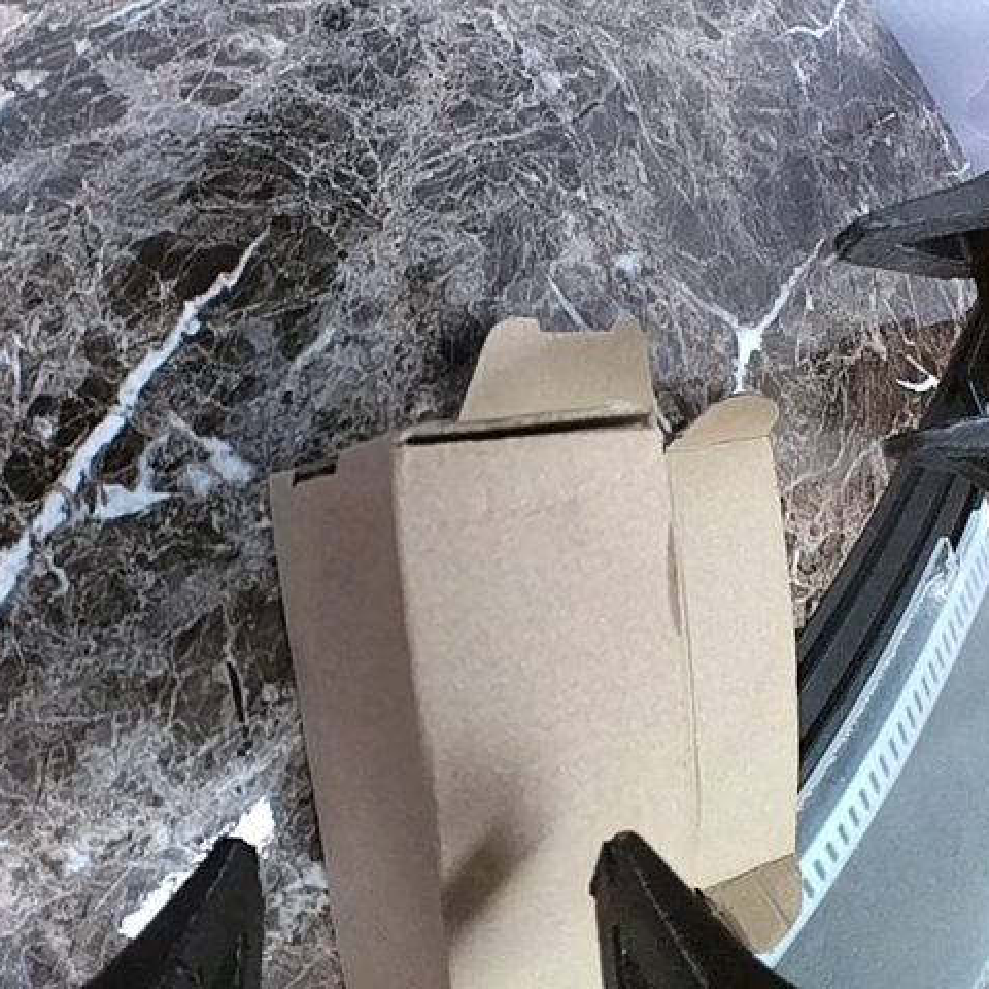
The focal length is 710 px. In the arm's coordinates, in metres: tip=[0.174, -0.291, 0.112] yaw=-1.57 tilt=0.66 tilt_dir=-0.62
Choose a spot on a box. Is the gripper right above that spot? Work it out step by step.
Box: at (536, 598)
Going straight down, the gripper lands at: (398, 837)
Gap right in the picture ≈ 0.019 m
Gap up in the picture ≈ 0.040 m
Picture right, in the arm's axes = (cos(yaw), sin(yaw)) = (cos(-1.57), sin(-1.57)) = (0.001, -1.000)
Picture up, in the arm's axes = (-sin(yaw), cos(yaw)) = (1.000, 0.001)
Move = gap right × picture right + gap up × picture up = 0.019 × (0.001, -1.000) + 0.040 × (1.000, 0.001) = (0.040, -0.019) m
New position = tip + move = (0.174, -0.291) + (0.040, -0.019) = (0.214, -0.310) m
Distance to move = √(0.040² + (-0.019)²) = 0.044 m
Lined up (within 0.02 m)? 0.044 ≥ 0.02, so no
